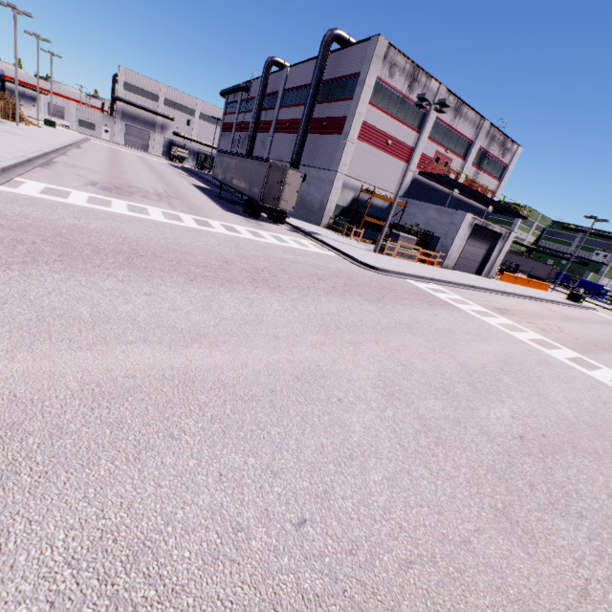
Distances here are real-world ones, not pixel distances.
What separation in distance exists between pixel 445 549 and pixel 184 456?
9.34 feet

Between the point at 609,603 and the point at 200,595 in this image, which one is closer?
the point at 200,595

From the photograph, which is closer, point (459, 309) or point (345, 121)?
point (459, 309)

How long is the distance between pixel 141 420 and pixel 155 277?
4561mm

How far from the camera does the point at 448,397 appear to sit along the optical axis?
6.12 metres

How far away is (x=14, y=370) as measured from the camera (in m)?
3.57

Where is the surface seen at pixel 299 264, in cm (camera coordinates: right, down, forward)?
(-26, -177, 1300)

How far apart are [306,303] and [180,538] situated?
259 inches

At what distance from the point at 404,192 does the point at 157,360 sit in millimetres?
31927

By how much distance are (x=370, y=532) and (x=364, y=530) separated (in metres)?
0.06

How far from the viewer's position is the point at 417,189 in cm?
3225

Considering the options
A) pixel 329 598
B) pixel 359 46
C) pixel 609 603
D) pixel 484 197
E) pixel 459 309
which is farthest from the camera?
pixel 484 197

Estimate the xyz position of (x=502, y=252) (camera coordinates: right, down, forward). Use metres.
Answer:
(19.49, -5.26, 30.34)

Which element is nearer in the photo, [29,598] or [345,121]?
[29,598]

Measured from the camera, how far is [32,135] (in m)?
27.2

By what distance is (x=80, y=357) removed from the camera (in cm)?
409

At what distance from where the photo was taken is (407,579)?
9.04 ft

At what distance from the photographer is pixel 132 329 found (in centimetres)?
503

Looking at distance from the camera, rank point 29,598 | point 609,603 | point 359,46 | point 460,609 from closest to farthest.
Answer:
point 29,598
point 460,609
point 609,603
point 359,46

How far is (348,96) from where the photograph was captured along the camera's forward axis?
26406mm

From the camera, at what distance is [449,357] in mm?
8195

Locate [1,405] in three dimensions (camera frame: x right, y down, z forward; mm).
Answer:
(-3105, 1019, 3119)

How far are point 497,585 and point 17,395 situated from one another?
5.24m
